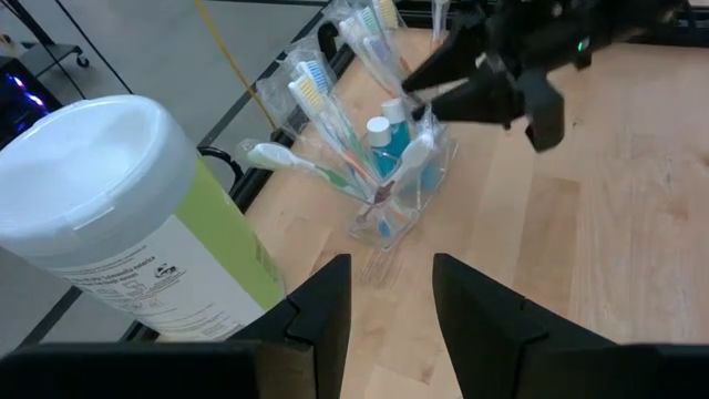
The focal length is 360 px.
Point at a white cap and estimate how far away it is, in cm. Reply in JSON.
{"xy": [378, 125], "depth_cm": 34.0}
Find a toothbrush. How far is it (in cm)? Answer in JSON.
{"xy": [269, 155], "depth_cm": 26.1}
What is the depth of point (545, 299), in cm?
31.4
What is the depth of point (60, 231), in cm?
16.2
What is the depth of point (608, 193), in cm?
36.8
